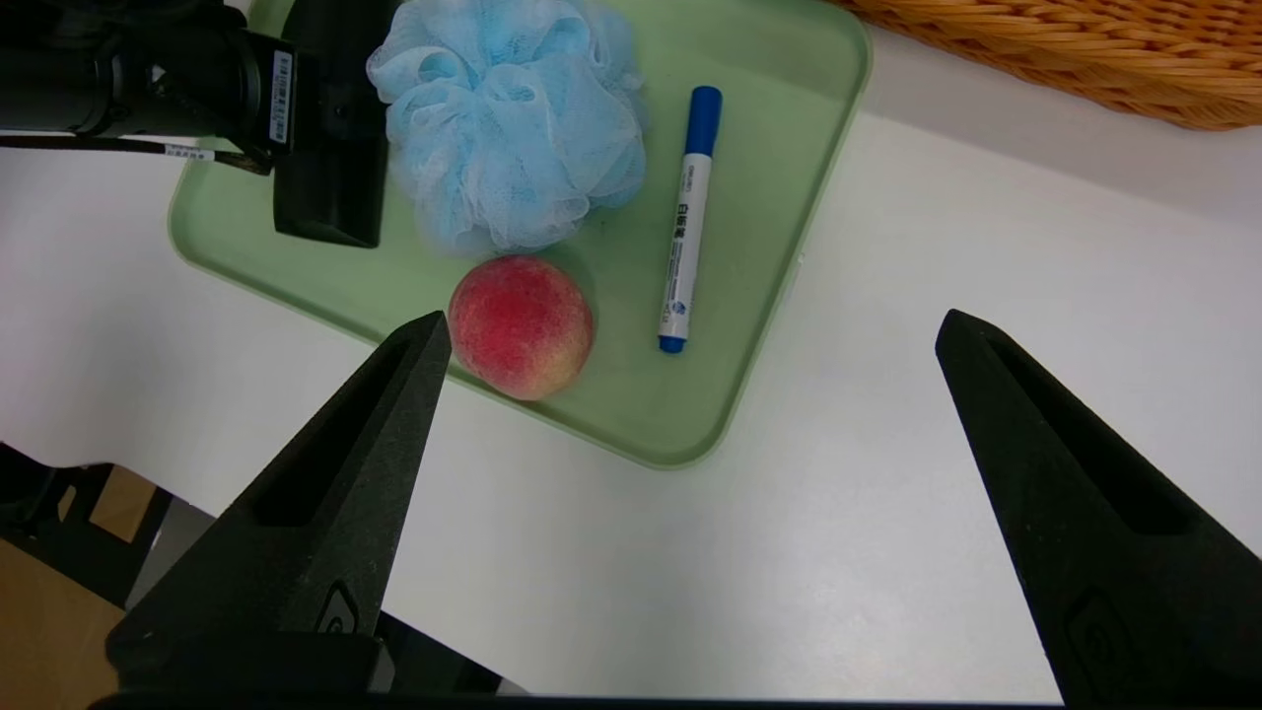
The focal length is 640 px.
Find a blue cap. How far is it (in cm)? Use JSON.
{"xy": [707, 97], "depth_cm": 34.6}
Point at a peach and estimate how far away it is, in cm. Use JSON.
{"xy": [519, 314], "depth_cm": 30.2}
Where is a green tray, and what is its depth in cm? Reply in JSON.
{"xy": [777, 50], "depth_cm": 35.8}
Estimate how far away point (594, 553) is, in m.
0.36
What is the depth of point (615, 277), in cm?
36.4
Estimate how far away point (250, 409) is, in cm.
40.2
